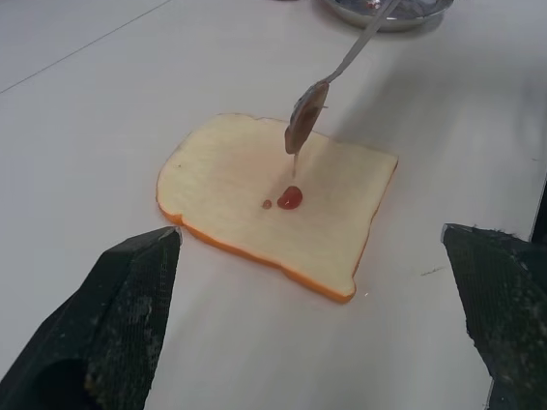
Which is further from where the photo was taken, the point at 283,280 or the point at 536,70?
the point at 536,70

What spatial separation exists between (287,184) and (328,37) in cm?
20.7

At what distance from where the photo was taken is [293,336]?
0.607ft

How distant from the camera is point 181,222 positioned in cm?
22.5

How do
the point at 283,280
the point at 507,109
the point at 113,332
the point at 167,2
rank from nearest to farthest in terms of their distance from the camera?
the point at 113,332 < the point at 283,280 < the point at 507,109 < the point at 167,2

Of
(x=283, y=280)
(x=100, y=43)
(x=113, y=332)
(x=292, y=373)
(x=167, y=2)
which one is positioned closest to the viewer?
(x=113, y=332)

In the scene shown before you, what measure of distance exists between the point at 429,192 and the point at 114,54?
0.293 meters

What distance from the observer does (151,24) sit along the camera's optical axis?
0.381m

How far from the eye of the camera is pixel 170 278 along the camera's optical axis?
93mm

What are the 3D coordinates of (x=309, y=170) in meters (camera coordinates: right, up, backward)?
(0.023, 0.022, -0.244)

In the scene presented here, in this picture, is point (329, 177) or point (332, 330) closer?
point (332, 330)

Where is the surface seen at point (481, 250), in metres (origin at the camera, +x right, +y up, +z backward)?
(0.045, -0.010, -0.082)

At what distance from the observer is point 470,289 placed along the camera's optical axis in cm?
8.7

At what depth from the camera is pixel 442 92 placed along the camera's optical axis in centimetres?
31.4

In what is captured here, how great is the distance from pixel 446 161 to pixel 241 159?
142mm

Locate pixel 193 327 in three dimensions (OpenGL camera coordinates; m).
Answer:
(-0.039, -0.060, -0.188)

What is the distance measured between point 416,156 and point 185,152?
0.159m

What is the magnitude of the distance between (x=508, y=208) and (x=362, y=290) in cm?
11.7

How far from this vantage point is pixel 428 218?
231mm

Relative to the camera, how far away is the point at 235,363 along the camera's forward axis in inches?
6.98

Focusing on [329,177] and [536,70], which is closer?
[329,177]

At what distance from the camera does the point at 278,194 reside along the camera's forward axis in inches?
9.10

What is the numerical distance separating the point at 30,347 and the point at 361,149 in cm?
22.8
